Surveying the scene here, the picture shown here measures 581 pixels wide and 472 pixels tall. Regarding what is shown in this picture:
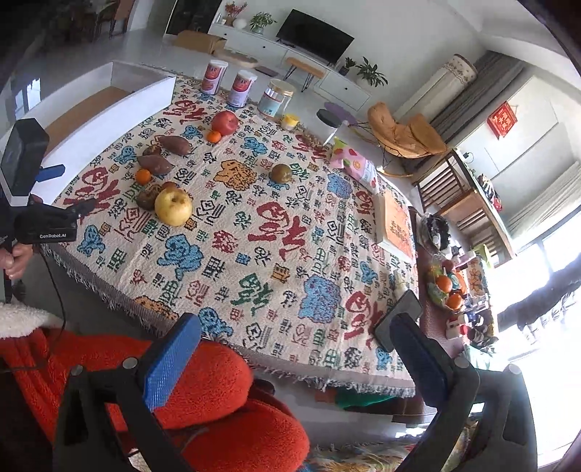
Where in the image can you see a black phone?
(385,332)

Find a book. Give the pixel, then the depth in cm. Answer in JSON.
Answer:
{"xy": [395, 225], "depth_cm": 62.6}

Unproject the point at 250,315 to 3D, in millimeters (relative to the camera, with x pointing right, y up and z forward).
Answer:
(-72, -109, 355)

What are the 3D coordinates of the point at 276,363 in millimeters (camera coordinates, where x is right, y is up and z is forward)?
(-29, -191, 342)

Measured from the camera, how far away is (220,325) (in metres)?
0.325

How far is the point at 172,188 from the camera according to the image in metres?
0.332

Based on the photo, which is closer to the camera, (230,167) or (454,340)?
(230,167)

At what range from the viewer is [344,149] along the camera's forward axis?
0.653 m

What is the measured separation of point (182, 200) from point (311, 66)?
9.056 ft

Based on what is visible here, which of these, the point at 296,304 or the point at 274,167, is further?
the point at 274,167

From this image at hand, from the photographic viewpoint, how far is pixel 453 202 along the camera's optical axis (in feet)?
5.321

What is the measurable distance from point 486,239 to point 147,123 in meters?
3.626

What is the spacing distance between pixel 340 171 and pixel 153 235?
570 millimetres

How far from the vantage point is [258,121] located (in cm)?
61.1

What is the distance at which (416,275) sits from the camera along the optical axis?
0.633 metres

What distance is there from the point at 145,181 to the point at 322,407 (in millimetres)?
1038

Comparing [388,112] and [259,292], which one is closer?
[259,292]

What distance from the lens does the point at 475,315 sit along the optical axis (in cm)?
70.2

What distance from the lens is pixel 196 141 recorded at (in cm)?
46.6
